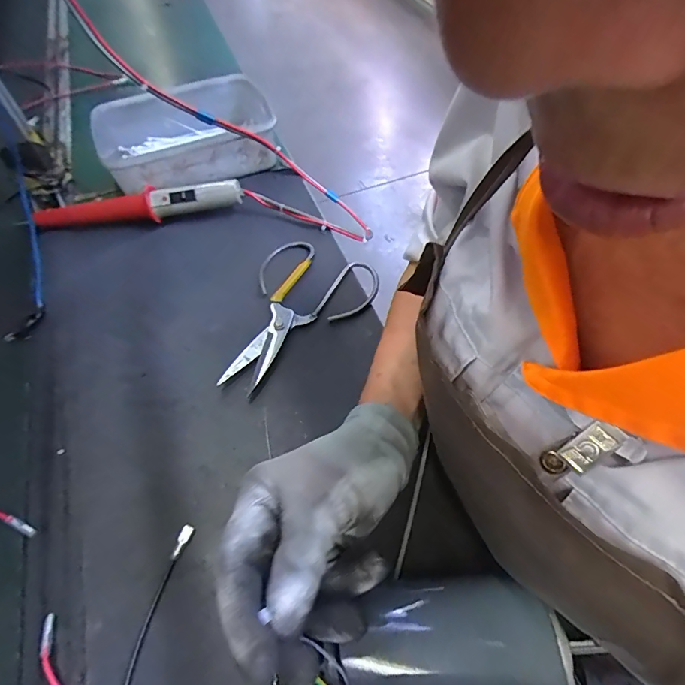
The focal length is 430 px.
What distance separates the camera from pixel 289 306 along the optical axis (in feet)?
1.472

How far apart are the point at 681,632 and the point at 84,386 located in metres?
0.461

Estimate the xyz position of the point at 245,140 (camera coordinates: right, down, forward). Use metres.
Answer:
(-0.122, -0.254, 0.544)

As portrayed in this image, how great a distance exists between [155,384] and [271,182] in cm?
32.6

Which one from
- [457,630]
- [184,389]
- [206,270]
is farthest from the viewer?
[206,270]

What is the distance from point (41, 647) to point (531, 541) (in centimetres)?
32.7

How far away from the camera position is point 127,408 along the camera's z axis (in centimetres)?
39.7

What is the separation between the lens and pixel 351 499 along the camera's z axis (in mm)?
227

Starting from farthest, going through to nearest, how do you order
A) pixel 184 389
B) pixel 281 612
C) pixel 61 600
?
pixel 184 389 > pixel 61 600 > pixel 281 612

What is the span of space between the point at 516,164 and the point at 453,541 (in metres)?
0.257

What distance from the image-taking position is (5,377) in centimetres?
43.5

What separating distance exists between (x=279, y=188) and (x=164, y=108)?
0.240m

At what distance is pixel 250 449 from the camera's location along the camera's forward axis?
0.374 meters

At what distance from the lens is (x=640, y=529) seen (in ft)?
0.494

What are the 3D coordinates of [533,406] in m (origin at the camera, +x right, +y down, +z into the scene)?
(0.091, 0.031, 0.206)

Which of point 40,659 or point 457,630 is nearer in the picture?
point 457,630

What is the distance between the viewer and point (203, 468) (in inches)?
14.49

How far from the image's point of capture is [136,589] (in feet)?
1.033

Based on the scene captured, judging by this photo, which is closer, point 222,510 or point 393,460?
point 393,460

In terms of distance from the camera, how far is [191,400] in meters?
0.403

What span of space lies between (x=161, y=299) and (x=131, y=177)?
17.5 centimetres

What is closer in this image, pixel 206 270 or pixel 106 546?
pixel 106 546

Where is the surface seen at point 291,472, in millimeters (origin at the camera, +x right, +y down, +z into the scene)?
(-28, 72, 238)
